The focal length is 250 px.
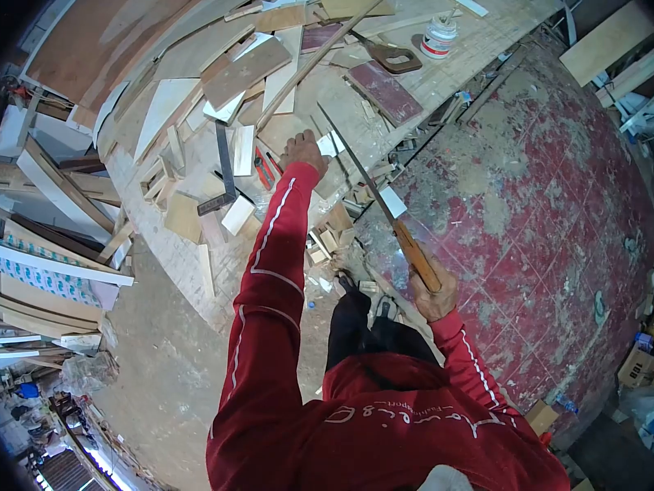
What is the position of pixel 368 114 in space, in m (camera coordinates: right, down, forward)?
(0.095, -0.318, 0.543)

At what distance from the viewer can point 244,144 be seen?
0.558 m

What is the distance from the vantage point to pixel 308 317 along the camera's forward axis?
1317 millimetres

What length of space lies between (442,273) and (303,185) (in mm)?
272

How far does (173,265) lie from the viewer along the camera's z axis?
62.7cm

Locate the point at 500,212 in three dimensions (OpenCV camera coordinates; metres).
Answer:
(0.890, -0.181, 1.066)

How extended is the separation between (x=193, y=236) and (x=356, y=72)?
0.594 metres

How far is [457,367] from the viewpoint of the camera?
13.36 inches

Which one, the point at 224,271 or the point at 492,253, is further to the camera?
the point at 492,253

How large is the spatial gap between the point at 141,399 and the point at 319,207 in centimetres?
244.6

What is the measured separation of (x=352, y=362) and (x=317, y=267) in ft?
2.571

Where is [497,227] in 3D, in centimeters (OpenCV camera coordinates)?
(86.4, -9.7, 107.0)

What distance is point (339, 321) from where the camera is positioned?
769 millimetres

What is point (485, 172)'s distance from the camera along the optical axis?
42.18 inches

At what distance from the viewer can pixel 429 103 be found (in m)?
0.522

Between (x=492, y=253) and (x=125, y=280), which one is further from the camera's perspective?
(x=125, y=280)

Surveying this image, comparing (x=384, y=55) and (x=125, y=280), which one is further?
(x=125, y=280)

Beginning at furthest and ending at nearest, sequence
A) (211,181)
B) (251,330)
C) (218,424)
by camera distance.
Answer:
(211,181) → (251,330) → (218,424)

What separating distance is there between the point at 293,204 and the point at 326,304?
1009 mm

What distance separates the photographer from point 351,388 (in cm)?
44.5

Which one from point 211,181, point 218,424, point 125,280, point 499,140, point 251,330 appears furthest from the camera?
point 125,280

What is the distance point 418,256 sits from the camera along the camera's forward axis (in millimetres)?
385

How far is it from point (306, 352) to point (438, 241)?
92.0 cm
